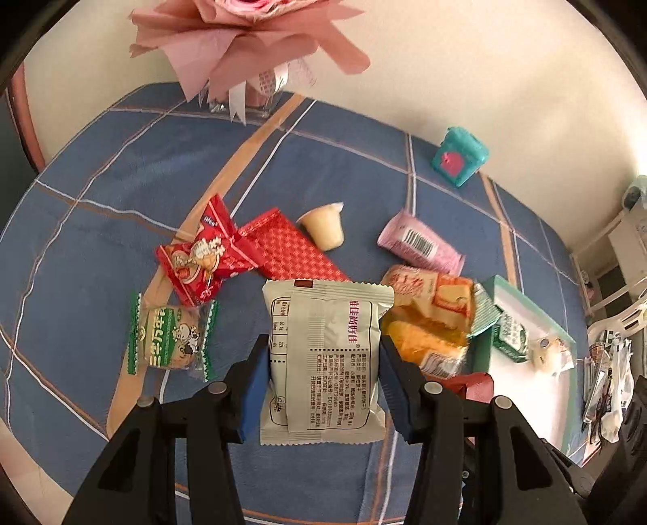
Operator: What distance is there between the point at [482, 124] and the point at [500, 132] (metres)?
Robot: 0.048 metres or so.
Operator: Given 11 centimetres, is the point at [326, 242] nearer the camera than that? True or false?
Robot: False
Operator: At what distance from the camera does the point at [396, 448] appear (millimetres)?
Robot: 175 millimetres, roughly.
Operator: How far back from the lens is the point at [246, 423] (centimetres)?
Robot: Approximately 6.9 centimetres.
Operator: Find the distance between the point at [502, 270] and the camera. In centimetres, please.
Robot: The camera is 31.2 centimetres from the point at [502, 270].
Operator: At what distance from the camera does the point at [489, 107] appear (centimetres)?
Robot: Roughly 32.0 centimetres from the viewpoint.
